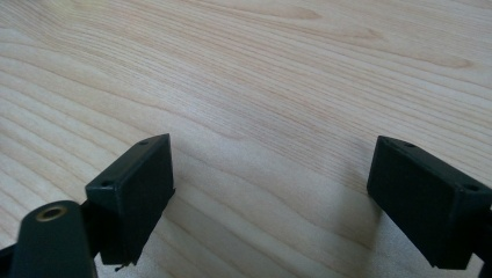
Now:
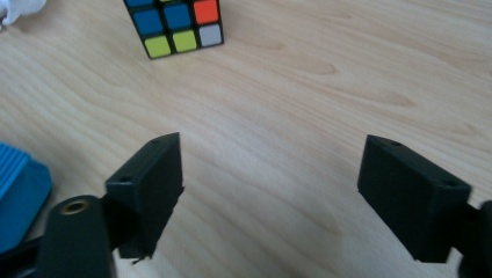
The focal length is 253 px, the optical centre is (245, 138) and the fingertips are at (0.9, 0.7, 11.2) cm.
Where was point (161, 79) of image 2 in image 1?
[53, 16]
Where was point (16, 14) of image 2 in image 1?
out of view
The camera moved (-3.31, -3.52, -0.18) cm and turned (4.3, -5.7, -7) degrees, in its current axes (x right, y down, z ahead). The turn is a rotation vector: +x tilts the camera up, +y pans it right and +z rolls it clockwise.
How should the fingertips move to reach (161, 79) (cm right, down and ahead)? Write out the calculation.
Same point in image 1: (53, 16)
Lens distortion: small
With the camera's turn undone = (53, 16) rotated by (-4.3, 5.7, 7) degrees = (109, 27)
Parallax in x = 109 - 161 = -52 px
Pixels from centre = 109 - 245 = -136 px
Depth = (focal length * move right - pixels from centre * move ahead) / parallax = (253 * (-3.31) - (-136) * (-0.18)) / (-52) = (-837.43 - 24.48) / (-52) = -861.91 / (-52) = 16.6 cm
Right of the camera = (x - centre x) * depth / focal length = (161 - 245) * 16.6 / 253 = -5.5 cm
Down from the camera = (y - centre y) * depth / focal length = (79 - 138) * 16.6 / 253 = -3.9 cm
From the fingertips = (right, down, depth) - fingertips = (-5.5, -3.9, 16.6) - (0.9, 0.7, 11.2) = (-6.4, -4.6, 5.4) cm
Between the fingers? no
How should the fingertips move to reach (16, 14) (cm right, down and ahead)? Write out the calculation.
Same point in image 1: out of view, so can't triangulate
Estimated depth ≈ 20.2 cm
Right of the camera ≈ -18.4 cm
Down from the camera ≈ -10.0 cm
From the fingertips = (right, down, depth) - fingertips = (-18.4, -10.0, 20.2) - (0.9, 0.7, 11.2) = (-19.3, -10.7, 9.0) cm
Between the fingers? no
